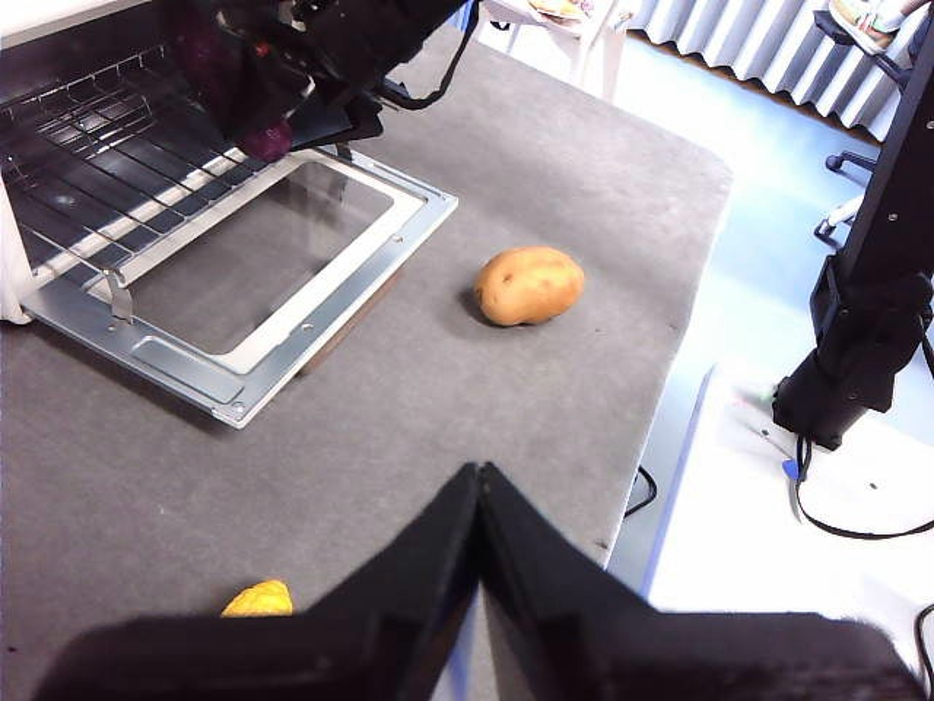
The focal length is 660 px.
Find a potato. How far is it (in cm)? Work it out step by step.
Pixel: (530, 284)
Edge pixels: (475, 286), (583, 286)
Apparent size = 583 - 475 = 108 px
Physical size: about 8.9 cm
Depth = focal length * physical size / apparent size = 660 * 8.9 / 108 = 54.4 cm
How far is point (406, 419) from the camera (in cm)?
46.7
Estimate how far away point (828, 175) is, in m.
2.665
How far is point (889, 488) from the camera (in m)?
0.529
